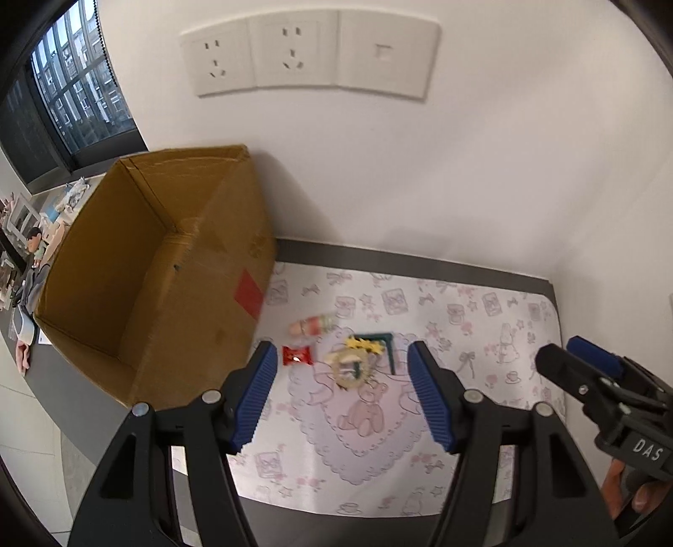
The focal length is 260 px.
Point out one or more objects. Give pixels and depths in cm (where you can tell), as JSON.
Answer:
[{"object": "patterned mat", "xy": [484, 337], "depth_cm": 36.7}, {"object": "yellowish ring-shaped trinket", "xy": [349, 366]}, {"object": "cardboard box", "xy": [147, 269], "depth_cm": 40.1}, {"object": "pink bottle", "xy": [313, 324], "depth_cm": 38.3}, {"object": "red candy wrapper", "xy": [298, 356], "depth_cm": 35.7}]

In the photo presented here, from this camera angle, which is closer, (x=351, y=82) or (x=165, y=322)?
(x=165, y=322)

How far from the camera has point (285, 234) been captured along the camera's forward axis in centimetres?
40.8

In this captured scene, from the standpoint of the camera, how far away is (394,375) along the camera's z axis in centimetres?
34.7

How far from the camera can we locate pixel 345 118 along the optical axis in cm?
22.6

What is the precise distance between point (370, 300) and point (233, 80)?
1.133 ft

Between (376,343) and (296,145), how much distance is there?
0.284 metres

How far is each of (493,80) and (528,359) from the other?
420 mm

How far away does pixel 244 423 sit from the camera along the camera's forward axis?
0.071 meters

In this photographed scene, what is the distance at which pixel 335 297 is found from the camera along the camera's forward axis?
0.402 metres

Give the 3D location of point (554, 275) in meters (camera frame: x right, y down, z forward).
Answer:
(0.428, -0.005, 0.389)

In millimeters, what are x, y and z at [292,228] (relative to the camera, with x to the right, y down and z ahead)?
(-76, -77, 390)

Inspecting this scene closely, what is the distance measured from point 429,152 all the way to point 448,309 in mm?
243

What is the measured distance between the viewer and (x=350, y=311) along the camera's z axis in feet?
1.288

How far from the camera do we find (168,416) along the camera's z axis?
0.062m

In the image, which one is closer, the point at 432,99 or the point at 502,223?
the point at 432,99

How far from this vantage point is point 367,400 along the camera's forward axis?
332mm
